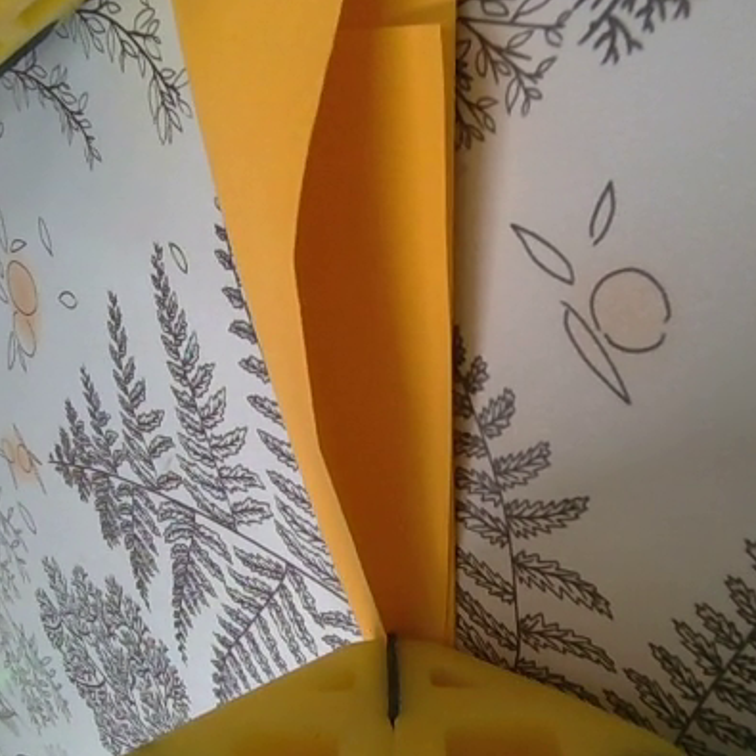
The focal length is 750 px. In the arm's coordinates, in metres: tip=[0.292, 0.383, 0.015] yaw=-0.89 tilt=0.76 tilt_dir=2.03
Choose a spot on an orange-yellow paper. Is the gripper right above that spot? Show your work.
Orange-yellow paper: at (316, 39)
Going straight down, the gripper lands at: (412, 663)
Offset right in the image ~ -0.008 m
Offset up in the image ~ 0.073 m
Image right, in the arm's axes = (cos(yaw), sin(yaw)) = (cos(-0.89), sin(-0.89)) = (0.629, -0.777)
Image up, in the arm's axes = (-sin(yaw), cos(yaw)) = (0.777, 0.629)
Move = offset right * image right + offset up * image up = -0.008 * (0.629, -0.777) + 0.073 * (0.777, 0.629) = (0.052, 0.052) m
New position = tip + move = (0.292, 0.383) + (0.052, 0.052) = (0.344, 0.435) m
Length of the move = sqrt(0.052**2 + 0.052**2) = 0.074 m
Lined up (within 0.02 m)? 0.074 >= 0.02, so no
